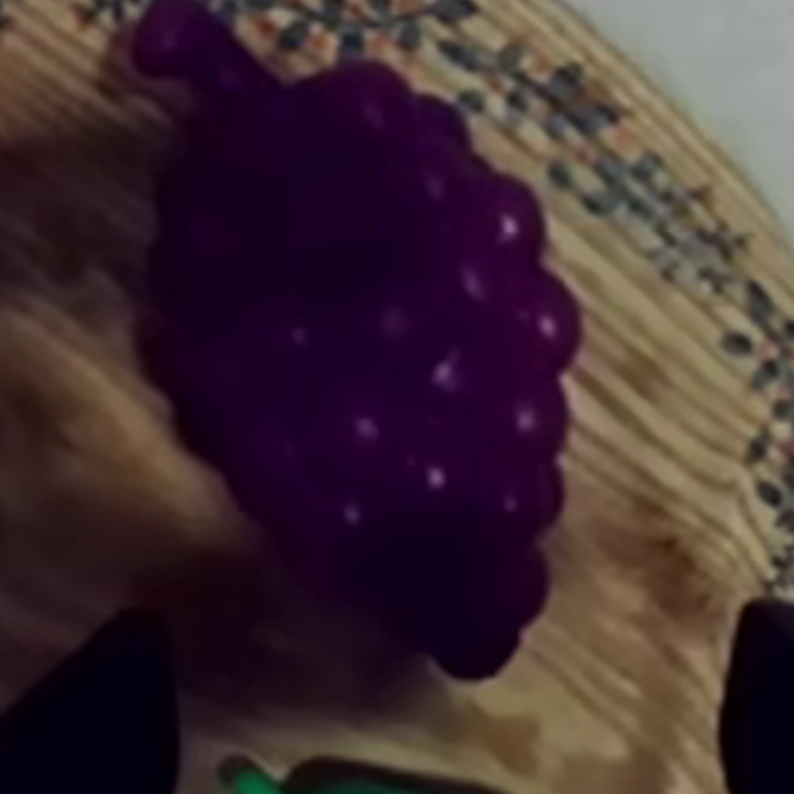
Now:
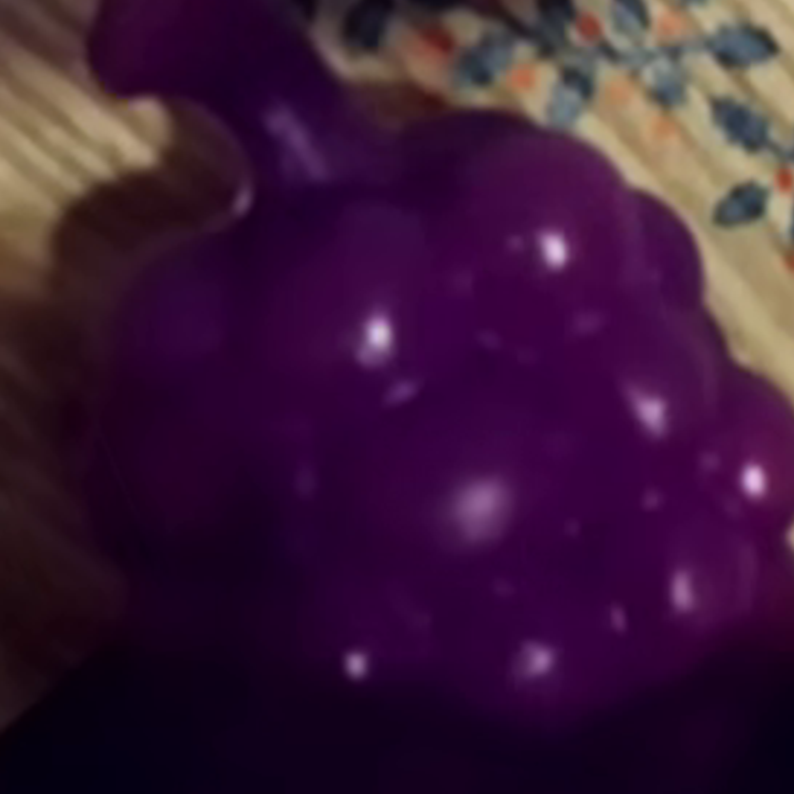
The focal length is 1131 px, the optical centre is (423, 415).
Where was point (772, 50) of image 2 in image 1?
[473, 9]
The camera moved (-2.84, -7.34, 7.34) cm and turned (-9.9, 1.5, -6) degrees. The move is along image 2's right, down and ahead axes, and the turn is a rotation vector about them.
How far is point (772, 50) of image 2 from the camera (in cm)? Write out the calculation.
In image 1: (473, 9)
Lens distortion: too large to triangulate
Depth by eye ≈ 13.2 cm
